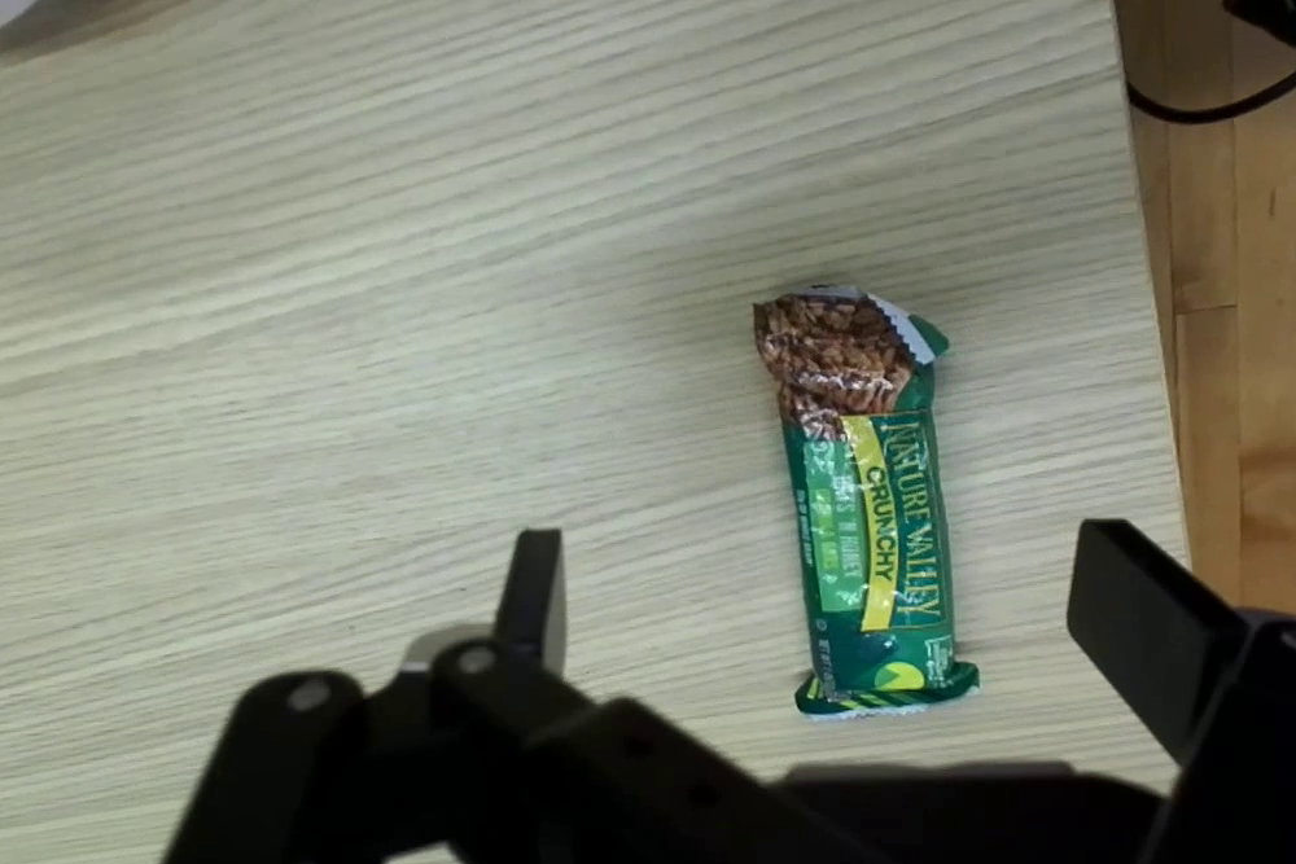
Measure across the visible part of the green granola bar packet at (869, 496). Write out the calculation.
Physical size ≈ 12.8 cm
Opposite edges: (846, 288), (893, 713)
Size in pixels = √((893 − 846)² + (713 − 288)²) = 428 px
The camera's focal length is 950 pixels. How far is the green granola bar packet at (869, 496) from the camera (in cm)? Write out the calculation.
Distance from the camera = focal length × physical size ÷ size in pixels = 950 × 12.8 ÷ 428 = 28.4 cm
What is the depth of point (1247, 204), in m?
0.904
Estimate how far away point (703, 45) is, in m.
0.265
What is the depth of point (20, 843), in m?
0.360
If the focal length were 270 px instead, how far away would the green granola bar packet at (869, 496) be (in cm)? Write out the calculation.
Distance from the camera = focal length × physical size ÷ size in pixels = 270 × 12.8 ÷ 428 = 8.1 cm
